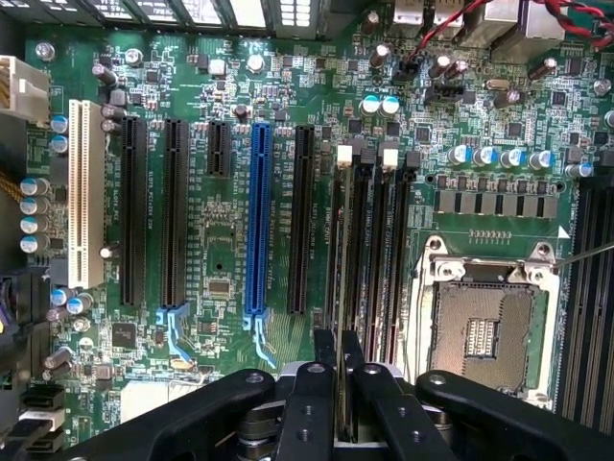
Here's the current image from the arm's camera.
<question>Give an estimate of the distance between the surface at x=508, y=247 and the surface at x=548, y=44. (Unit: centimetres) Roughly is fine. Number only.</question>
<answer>9</answer>
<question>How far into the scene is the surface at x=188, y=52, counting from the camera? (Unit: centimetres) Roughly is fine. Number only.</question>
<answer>18</answer>
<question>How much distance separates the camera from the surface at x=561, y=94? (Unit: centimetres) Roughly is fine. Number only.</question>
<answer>18</answer>
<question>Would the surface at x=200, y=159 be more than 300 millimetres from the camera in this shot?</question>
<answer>no</answer>
